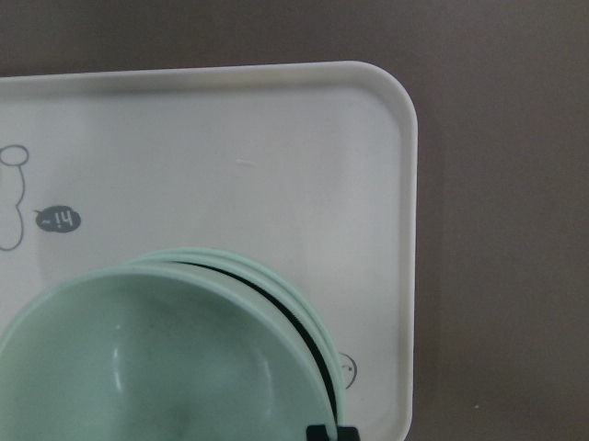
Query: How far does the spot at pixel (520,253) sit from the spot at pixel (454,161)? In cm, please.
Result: That's roughly 6.1cm.
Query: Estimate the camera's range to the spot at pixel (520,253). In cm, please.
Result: Roughly 22.7cm from the viewpoint.
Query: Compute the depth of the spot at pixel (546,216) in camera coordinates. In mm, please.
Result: Maybe 223mm.
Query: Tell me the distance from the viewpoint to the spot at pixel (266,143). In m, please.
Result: About 0.231m from the camera.
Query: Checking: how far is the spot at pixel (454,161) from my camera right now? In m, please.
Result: I'd estimate 0.224m.
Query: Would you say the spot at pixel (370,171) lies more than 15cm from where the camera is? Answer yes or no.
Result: yes
